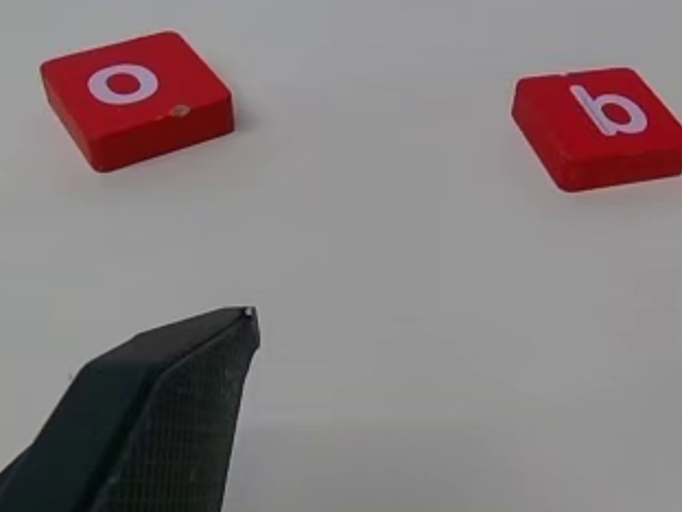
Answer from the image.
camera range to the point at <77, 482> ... 7 centimetres
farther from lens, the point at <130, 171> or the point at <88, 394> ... the point at <130, 171>
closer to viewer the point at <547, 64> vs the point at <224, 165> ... the point at <224, 165>
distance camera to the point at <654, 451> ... 13 centimetres
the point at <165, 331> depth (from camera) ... 9 centimetres
